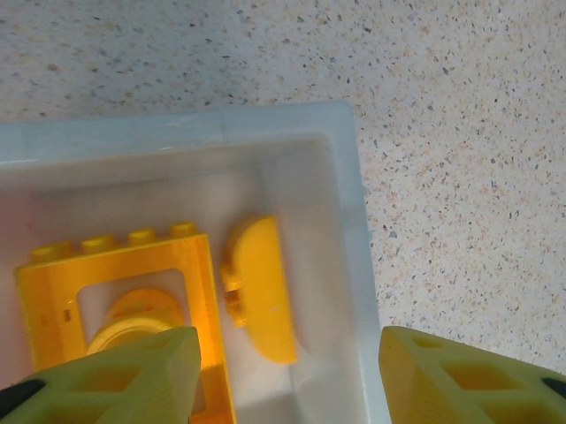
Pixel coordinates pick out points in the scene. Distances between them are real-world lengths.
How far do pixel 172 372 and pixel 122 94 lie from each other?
0.426 feet

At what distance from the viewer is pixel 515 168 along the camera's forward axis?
0.23 metres

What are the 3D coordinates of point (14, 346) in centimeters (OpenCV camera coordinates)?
(-11.2, 5.5, 14.3)

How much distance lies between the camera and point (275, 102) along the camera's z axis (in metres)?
0.18

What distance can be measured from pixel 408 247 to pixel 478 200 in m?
0.06

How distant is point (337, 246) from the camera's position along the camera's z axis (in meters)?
0.11

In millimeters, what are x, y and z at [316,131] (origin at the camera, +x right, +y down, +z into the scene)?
(9, -25, 101)

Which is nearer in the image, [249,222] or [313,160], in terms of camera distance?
[313,160]

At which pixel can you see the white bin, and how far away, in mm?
[349,221], 105 mm

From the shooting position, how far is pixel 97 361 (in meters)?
0.07

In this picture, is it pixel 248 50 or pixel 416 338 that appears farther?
pixel 248 50

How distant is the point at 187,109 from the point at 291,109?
84 millimetres

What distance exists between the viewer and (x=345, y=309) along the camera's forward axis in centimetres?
10.8

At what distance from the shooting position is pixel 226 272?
154mm

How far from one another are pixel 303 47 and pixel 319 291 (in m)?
0.13

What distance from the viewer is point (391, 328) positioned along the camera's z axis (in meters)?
0.09

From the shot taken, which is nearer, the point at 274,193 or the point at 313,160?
the point at 313,160

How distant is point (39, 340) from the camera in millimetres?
125
